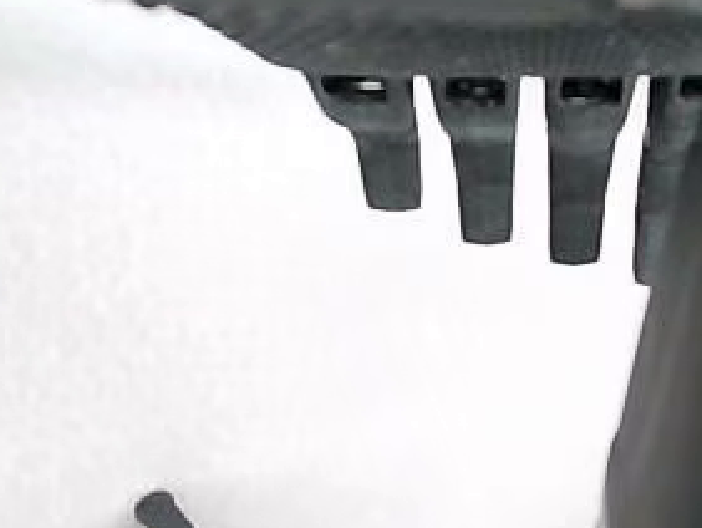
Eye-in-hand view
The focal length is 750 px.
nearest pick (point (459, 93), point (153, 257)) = point (459, 93)
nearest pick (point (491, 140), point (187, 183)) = point (491, 140)
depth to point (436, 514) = 36.8 in
